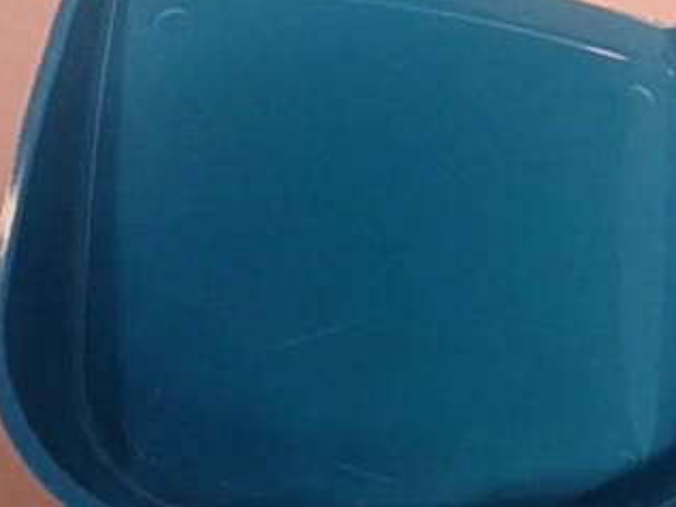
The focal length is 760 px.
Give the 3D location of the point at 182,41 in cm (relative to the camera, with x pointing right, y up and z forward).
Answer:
(-2.8, 3.7, 12.7)

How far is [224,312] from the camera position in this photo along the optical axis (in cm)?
11.0

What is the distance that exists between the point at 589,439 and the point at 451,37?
0.075 m

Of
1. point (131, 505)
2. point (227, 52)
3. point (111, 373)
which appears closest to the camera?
point (131, 505)

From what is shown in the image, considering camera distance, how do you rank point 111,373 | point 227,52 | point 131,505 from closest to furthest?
point 131,505 → point 111,373 → point 227,52

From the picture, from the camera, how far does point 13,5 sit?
1.541ft

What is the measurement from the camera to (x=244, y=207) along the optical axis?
0.117 m

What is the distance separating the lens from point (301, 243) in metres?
0.116

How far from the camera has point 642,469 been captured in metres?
0.105

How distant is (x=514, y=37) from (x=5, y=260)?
97 millimetres

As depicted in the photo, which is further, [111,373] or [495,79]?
[495,79]

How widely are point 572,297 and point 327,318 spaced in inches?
1.56

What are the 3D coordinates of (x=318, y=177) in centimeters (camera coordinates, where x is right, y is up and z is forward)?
(-0.3, 1.2, 12.0)

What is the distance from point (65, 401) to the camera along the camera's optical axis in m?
0.096

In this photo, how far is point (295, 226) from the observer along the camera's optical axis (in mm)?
117

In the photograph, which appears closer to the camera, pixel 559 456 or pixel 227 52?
pixel 559 456

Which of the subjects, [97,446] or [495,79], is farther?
[495,79]

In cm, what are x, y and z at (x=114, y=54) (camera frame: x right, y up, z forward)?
(-3.9, 3.4, 12.3)

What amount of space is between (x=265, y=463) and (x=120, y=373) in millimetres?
25

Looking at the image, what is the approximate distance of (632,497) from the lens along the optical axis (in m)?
0.102

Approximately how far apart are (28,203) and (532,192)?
3.10 inches

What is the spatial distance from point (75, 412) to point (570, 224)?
0.272 ft

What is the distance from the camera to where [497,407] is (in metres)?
0.109
